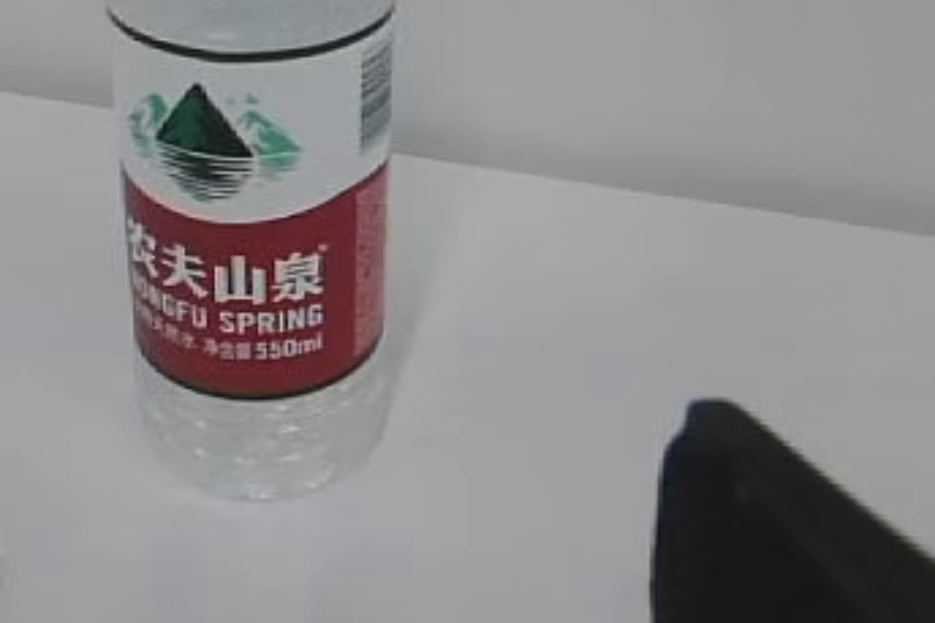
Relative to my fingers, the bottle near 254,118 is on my left.
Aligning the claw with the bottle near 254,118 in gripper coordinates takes 10 mm to the left and 29 mm down.
